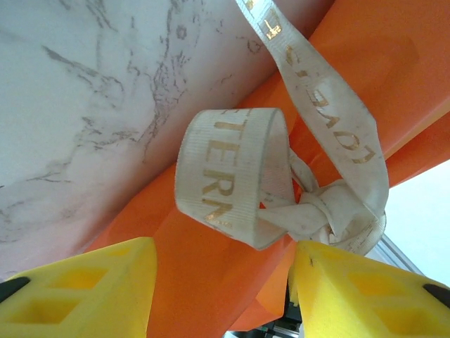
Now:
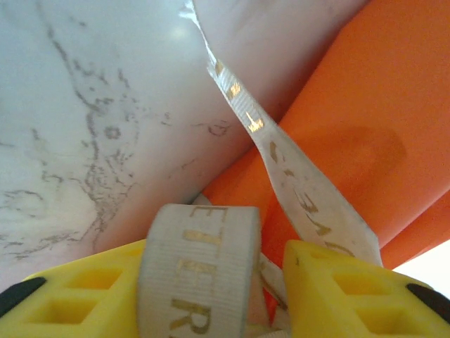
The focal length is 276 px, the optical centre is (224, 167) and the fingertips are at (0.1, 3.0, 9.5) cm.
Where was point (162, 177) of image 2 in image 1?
[205, 88]
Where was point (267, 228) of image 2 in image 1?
[294, 136]
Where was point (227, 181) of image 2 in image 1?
[256, 99]
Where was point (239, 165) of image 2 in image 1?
[265, 88]
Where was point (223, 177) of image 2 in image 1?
[252, 97]
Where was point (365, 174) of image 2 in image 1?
[382, 78]
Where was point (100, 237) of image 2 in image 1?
[151, 143]
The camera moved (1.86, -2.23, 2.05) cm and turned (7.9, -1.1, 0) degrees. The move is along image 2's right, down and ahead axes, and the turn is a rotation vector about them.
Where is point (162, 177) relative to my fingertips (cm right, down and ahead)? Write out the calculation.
In image 1: (205, 88)
Lens distortion: small
Without the rotation = (205, 88) rotated by (-7.9, 1.1, 0) degrees = (211, 128)
Disparity in x = 211 − 162 = 49 px
Pixels from centre = 211 − 224 = -13 px
Depth = (focal length × move right − pixels from centre × move ahead) / disparity = (276 × 1.86 − (-13) × 2.05) / 49 = (513.36 − (-26.65)) / 49 = 540.01 / 49 = 11.0 cm
Right of the camera = (x − centre x) × depth / focal length = (162 − 224) × 11.0 / 276 = -2.5 cm
Down from the camera = (y − centre y) × depth / focal length = (177 − 167) × 11.0 / 276 = 0.4 cm
From the fingertips = (right, down, depth) − fingertips = (-2.5, 0.4, 11.0) − (0.1, 3.0, 9.5) = (-2.6, -2.6, 1.5) cm
If I closed now, would that point be between the fingertips? no
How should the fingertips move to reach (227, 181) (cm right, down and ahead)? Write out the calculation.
In image 1: (256, 99)
Lens distortion: small
Without the rotation = (256, 99) rotated by (-7.9, 1.1, 0) degrees = (261, 138)
Disparity in y = 138 − 181 = -43 px
Pixels from centre = 138 − 167 = -29 px
Depth = (focal length × move down − pixels from centre × move ahead) / disparity = (276 × (-2.23) − (-29) × 2.05) / (-43) = (-615.48 − (-59.45)) / (-43) = -556.03 / (-43) = 12.9 cm
Right of the camera = (x − centre x) × depth / focal length = (227 − 224) × 12.9 / 276 = 0.1 cm
Down from the camera = (y − centre y) × depth / focal length = (181 − 167) × 12.9 / 276 = 0.7 cm
From the fingertips = (right, down, depth) − fingertips = (0.1, 0.7, 12.9) − (0.1, 3.0, 9.5) = (0.0, -2.3, 3.4) cm
If I closed now, would that point be between the fingertips? no
